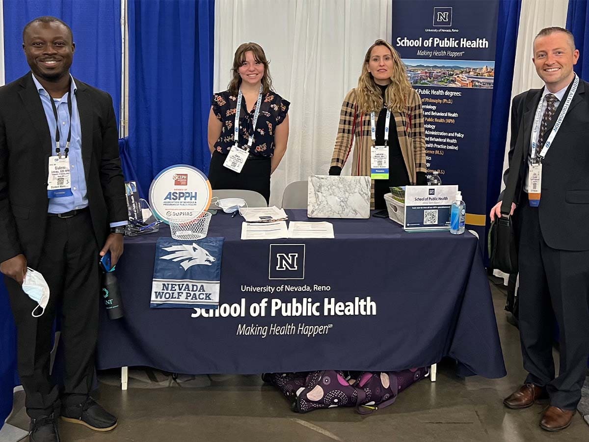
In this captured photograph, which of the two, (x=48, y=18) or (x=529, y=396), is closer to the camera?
(x=48, y=18)

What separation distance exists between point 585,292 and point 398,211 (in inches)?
34.2

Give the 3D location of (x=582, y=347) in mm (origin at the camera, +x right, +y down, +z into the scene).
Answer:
(1200, 528, 2463)

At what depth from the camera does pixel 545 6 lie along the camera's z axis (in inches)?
171

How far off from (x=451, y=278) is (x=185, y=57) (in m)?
2.73

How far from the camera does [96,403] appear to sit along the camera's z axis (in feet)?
8.14

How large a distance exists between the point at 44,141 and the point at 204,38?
2.52 meters

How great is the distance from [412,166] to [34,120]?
2116mm

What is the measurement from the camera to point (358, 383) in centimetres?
267

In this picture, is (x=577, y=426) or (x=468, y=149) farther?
(x=468, y=149)

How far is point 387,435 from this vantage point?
2.40 m

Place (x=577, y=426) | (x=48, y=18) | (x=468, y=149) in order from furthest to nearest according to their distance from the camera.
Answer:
(x=468, y=149) > (x=577, y=426) > (x=48, y=18)

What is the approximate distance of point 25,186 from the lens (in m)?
2.10

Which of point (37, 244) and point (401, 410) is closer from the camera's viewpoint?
point (37, 244)

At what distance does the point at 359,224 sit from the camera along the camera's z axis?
2.85 meters

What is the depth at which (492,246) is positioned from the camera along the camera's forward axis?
2611mm

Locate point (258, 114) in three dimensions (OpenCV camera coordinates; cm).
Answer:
(-21, -64, 355)

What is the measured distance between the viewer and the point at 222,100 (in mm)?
3584

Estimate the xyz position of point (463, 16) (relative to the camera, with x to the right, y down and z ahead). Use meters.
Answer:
(1.29, -1.57, 4.55)

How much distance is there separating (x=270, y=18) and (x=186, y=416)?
313 centimetres

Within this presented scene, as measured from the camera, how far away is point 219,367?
2.64 metres

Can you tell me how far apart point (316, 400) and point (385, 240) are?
2.50ft

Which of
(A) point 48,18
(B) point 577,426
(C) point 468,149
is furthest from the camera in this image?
(C) point 468,149
